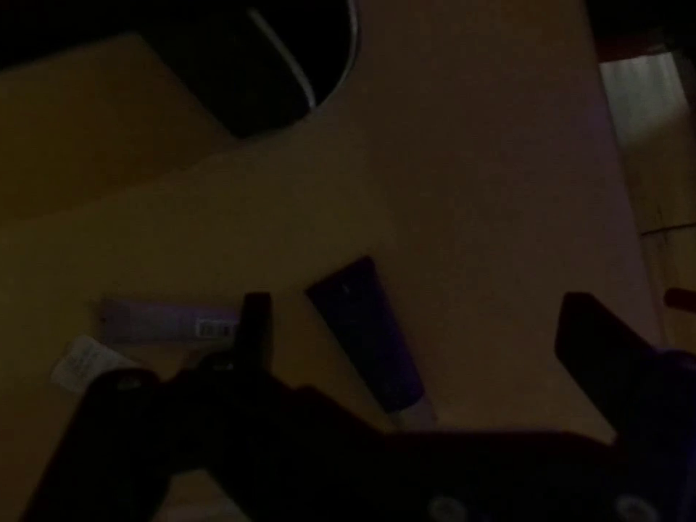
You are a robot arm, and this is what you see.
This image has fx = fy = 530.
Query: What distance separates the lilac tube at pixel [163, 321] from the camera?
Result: 316 mm.
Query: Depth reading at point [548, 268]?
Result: 378 mm.
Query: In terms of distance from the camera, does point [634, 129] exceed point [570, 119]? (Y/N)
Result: Y.
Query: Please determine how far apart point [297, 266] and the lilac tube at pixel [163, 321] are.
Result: 88 mm.
